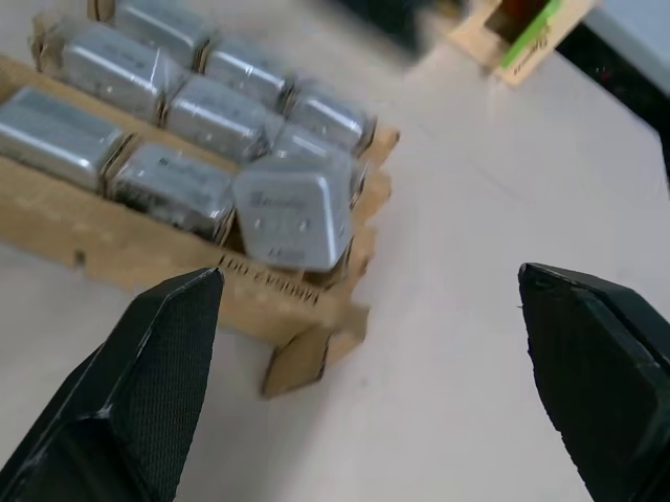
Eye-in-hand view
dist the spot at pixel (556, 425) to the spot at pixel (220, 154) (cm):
16.7
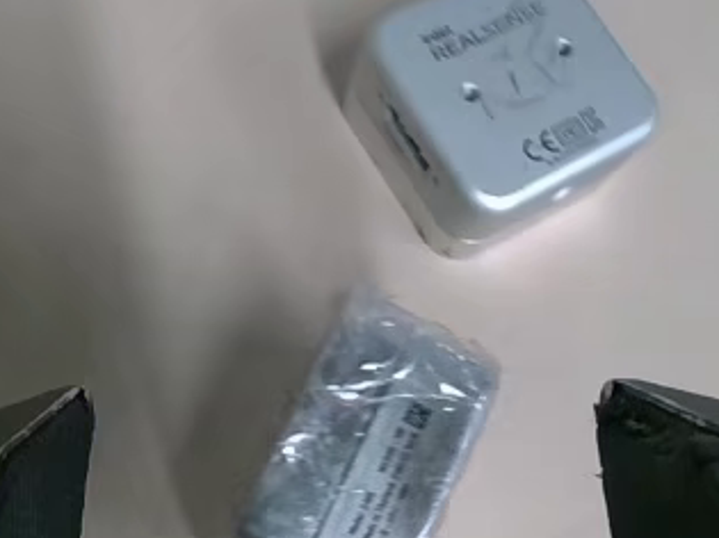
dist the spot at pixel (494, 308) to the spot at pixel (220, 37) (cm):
7.9
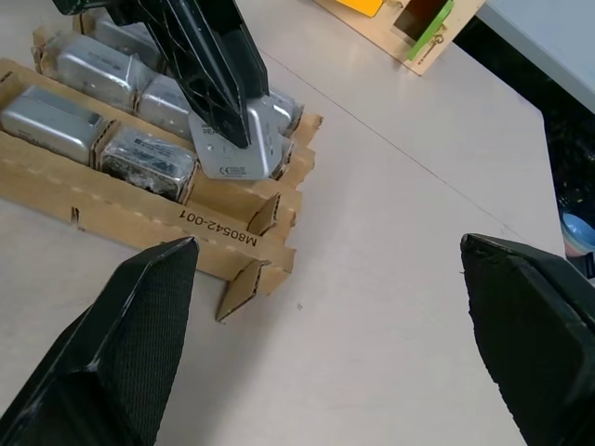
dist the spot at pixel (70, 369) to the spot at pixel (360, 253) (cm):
25.9
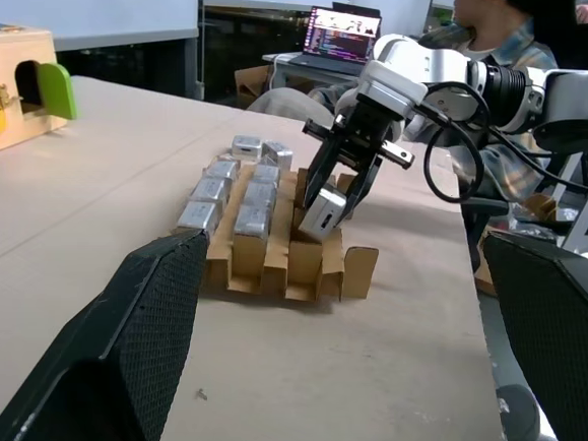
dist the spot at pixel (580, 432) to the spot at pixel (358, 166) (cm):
28.7
